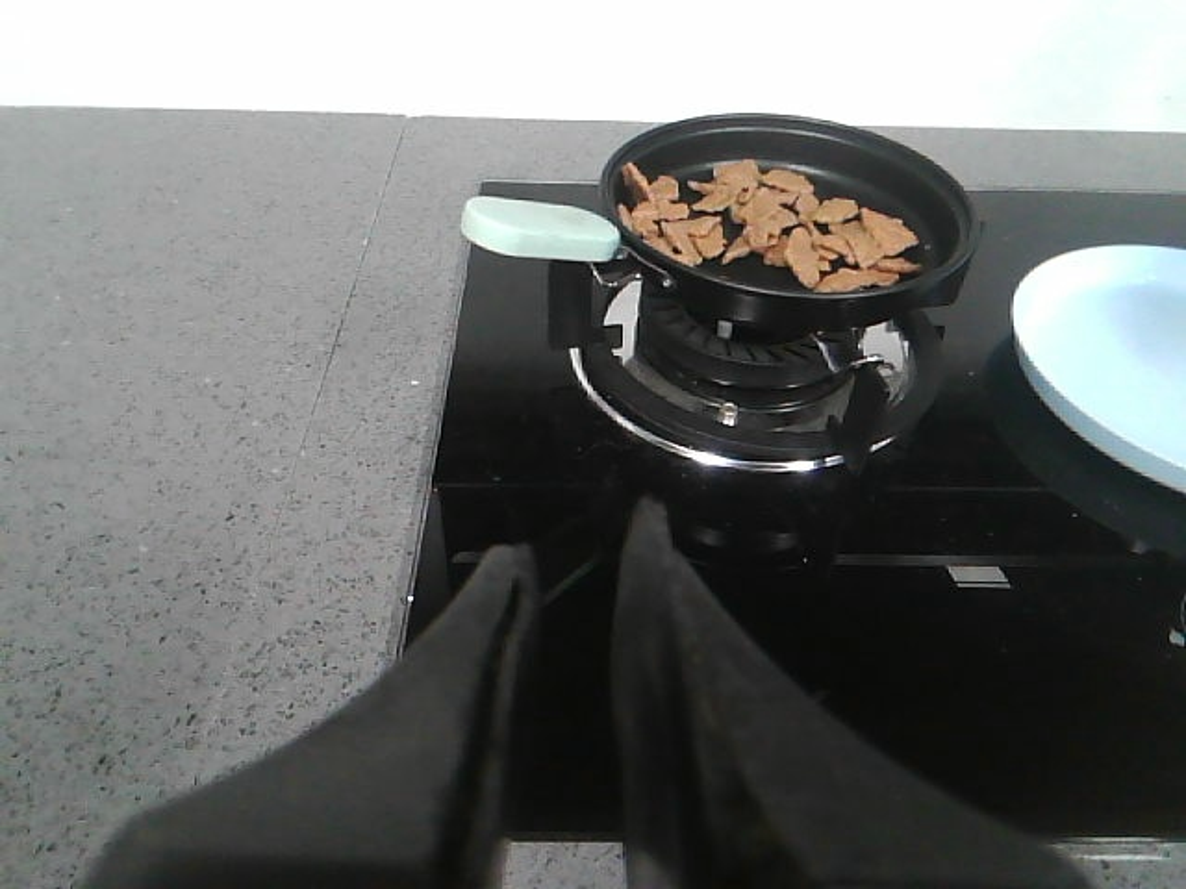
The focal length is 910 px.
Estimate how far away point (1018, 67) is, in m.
0.652
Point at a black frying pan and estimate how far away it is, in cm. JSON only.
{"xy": [849, 162], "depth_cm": 45.6}
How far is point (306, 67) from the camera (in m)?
0.640
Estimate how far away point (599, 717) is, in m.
0.309
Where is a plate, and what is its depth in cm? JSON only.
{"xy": [1097, 310], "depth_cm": 47.5}
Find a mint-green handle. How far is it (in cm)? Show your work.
Position in the image: (529, 230)
Endpoints: (461, 221), (620, 239)
Span in pixels = √((620 - 461)² + (239 - 221)²) = 160 px
Real span ≈ 6.1 cm
Depth = focal length × real span / span in pixels = 910 × 6.1 / 160 = 34.7 cm
